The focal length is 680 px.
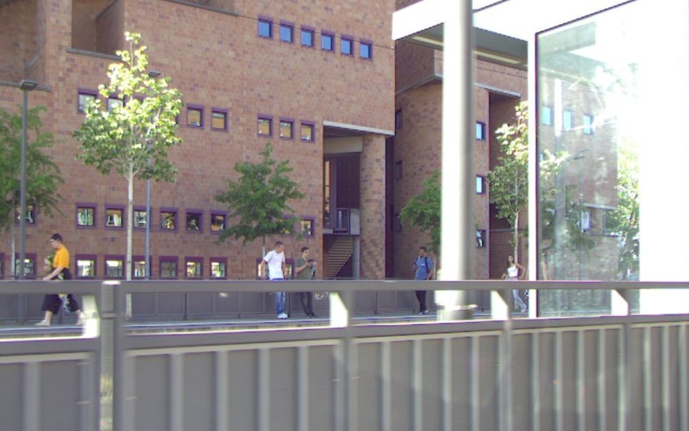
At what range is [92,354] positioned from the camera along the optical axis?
9.46 m

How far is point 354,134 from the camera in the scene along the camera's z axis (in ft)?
119

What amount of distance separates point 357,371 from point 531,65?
555cm

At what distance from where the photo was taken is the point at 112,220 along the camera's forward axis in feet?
87.1

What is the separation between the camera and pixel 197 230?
28990mm

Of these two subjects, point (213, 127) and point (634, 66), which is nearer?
point (634, 66)

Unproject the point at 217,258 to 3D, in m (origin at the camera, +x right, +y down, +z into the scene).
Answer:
(-5.70, 1.83, 29.89)

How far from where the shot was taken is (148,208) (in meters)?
27.6

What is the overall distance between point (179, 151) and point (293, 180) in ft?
19.6

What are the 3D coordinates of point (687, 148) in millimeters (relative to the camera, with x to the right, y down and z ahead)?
(1586, -293, 3527)

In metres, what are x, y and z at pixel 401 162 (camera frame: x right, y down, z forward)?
(3.53, -3.26, 45.62)

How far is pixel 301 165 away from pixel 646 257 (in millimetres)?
29499

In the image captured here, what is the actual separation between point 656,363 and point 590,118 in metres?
55.0

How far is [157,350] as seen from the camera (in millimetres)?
9790

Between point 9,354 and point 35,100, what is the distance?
15.1 meters

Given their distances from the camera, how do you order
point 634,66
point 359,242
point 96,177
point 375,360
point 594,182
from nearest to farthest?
point 634,66 < point 375,360 < point 96,177 < point 359,242 < point 594,182

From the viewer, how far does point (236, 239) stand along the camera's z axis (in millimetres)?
30160

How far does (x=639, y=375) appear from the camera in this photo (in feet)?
9.67

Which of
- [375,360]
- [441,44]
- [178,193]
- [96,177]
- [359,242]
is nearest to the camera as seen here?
[441,44]

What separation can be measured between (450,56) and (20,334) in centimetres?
973

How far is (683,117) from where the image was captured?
3.44 metres

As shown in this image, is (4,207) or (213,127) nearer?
(4,207)

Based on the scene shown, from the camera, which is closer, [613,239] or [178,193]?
[178,193]
